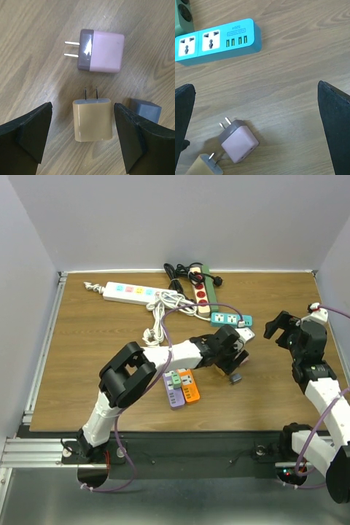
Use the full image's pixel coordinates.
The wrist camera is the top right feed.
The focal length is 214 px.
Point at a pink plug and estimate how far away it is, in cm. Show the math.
Pixel: (238, 142)
Edge pixels: (227, 126), (247, 154)
Apparent size = √((247 - 227)² + (154 - 126)²) = 34 px
Real size ≈ 4.7 cm
Distance = focal length × real size / apparent size = 214 × 4.7 / 34 = 29.6 cm
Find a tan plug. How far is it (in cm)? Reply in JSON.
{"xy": [202, 170], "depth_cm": 30.1}
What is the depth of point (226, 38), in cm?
34.9
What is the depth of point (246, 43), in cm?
33.3
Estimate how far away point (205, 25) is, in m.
0.413
